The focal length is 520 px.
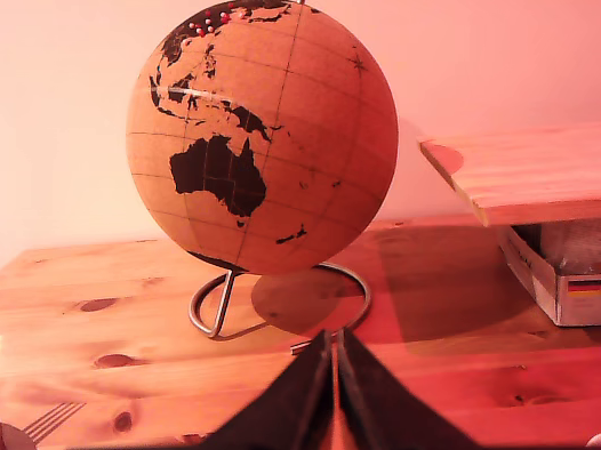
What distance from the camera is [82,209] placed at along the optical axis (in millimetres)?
810

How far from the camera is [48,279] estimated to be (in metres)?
0.766

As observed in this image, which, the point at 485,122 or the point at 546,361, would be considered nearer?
the point at 546,361

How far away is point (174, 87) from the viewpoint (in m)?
0.402

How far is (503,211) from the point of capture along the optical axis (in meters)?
0.390

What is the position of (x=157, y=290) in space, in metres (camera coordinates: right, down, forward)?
(-0.186, 0.086, 0.678)

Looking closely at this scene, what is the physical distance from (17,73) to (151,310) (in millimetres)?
390

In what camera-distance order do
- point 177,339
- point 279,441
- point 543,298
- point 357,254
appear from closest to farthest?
1. point 279,441
2. point 543,298
3. point 177,339
4. point 357,254

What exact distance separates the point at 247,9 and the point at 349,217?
18.2 cm

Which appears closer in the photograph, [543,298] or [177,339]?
[543,298]

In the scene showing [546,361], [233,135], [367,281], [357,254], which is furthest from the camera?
[357,254]

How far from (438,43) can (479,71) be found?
71 mm

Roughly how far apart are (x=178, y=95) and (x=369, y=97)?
0.149 meters

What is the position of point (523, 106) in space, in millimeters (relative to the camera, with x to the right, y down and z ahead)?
(321, -171, 738)

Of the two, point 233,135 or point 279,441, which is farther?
point 233,135

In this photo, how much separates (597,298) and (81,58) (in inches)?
27.18

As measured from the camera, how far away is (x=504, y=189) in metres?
0.442

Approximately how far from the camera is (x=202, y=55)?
39.9cm

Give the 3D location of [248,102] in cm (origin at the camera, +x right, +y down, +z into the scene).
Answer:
(-3.8, -9.1, 38.8)

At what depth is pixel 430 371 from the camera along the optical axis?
0.441m

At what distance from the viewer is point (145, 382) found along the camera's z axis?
0.484 m

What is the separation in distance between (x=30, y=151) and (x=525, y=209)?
0.692m

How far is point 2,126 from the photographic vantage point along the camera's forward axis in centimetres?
76.4
